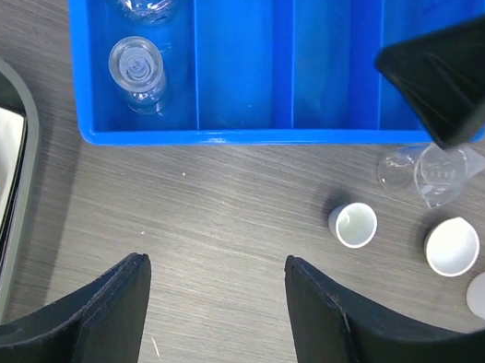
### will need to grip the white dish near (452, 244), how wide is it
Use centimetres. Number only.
6.5

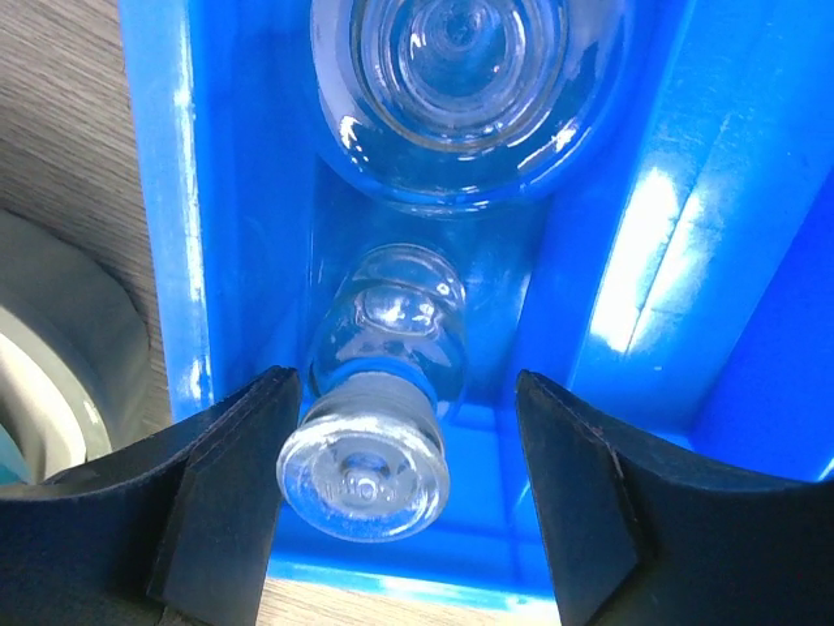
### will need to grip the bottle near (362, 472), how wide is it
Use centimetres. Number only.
4.2

